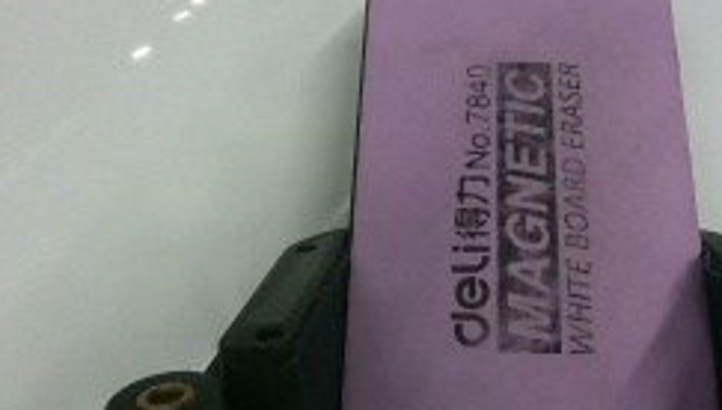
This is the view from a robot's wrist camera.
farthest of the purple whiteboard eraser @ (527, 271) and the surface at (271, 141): The surface at (271, 141).
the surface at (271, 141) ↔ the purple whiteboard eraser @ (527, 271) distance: 73 mm.
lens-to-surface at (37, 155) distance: 145 mm.
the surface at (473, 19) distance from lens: 99 mm.
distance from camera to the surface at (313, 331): 74 mm.
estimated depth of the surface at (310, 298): 76 mm.
